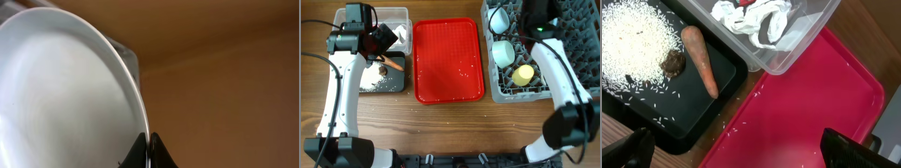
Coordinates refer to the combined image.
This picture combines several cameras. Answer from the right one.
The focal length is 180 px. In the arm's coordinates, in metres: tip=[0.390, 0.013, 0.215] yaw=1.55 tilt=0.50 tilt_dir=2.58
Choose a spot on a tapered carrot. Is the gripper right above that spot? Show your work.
Tapered carrot: at (701, 58)
Going straight down, the gripper lands at: (702, 90)
Offset right in the image ~ -0.004 m
Offset up in the image ~ 0.053 m
Image right, in the arm's axes = (cos(yaw), sin(yaw)) = (cos(1.55), sin(1.55)) = (0.021, 1.000)
Image up, in the arm's axes = (-sin(yaw), cos(yaw)) = (-1.000, 0.021)
Move = offset right * image right + offset up * image up = -0.004 * (0.021, 1.000) + 0.053 * (-1.000, 0.021) = (-0.053, -0.003) m
New position = tip + move = (0.390, 0.013) + (-0.053, -0.003) = (0.337, 0.010) m
Distance to move = sqrt((-0.053)**2 + (-0.003)**2) = 0.053 m
Lined up (within 0.02 m)? 0.053 >= 0.02, so no
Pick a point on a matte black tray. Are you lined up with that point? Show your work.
Matte black tray: at (726, 77)
Going straight down, the gripper lands at: (702, 90)
Offset right in the image ~ 0.043 m
Offset up in the image ~ 0.021 m
Image right, in the arm's axes = (cos(yaw), sin(yaw)) = (cos(1.55), sin(1.55)) = (0.021, 1.000)
Image up, in the arm's axes = (-sin(yaw), cos(yaw)) = (-1.000, 0.021)
Move = offset right * image right + offset up * image up = 0.043 * (0.021, 1.000) + 0.021 * (-1.000, 0.021) = (-0.020, 0.043) m
New position = tip + move = (0.390, 0.013) + (-0.020, 0.043) = (0.370, 0.056) m
Distance to move = sqrt((-0.020)**2 + 0.043**2) = 0.047 m
Lined up (within 0.02 m)? 0.047 >= 0.02, so no
